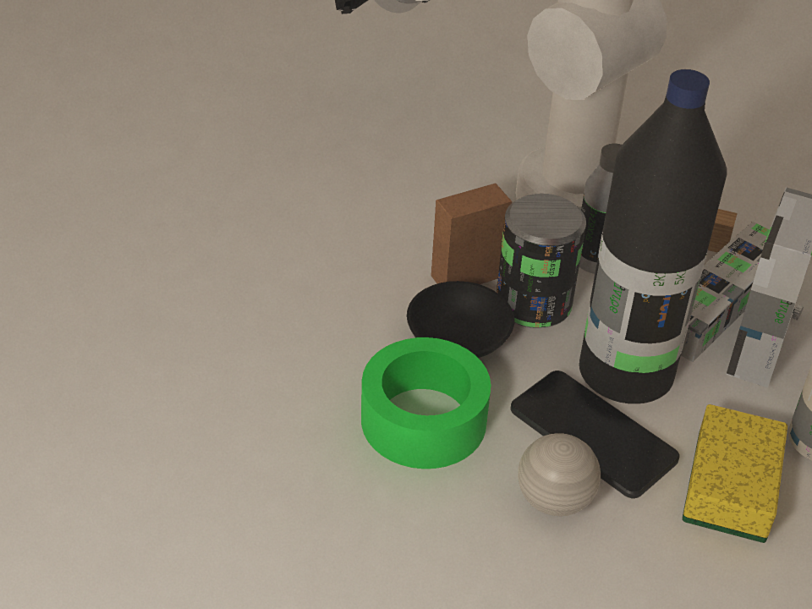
The camera depth at the can near x=540, y=258 is 1142 millimeters.
The camera depth at the sponge near x=736, y=474 is 1033 millimeters.
The real-world distance between the point at x=722, y=430 and the ball near x=559, y=474 is approximately 164 millimeters.
Compared with the bottle near x=653, y=247, the point at x=493, y=203 is farther from the lens by 173 millimeters.
The direct distance between the bottle near x=653, y=247 and the can near x=540, y=258 works out to 148 millimeters.
The actual distance between the sponge near x=736, y=474 and the point at x=751, y=528 is close to 45 millimeters.
Comparing the point at x=595, y=55 with the ball near x=559, y=474, the nearer to the camera is the ball near x=559, y=474.
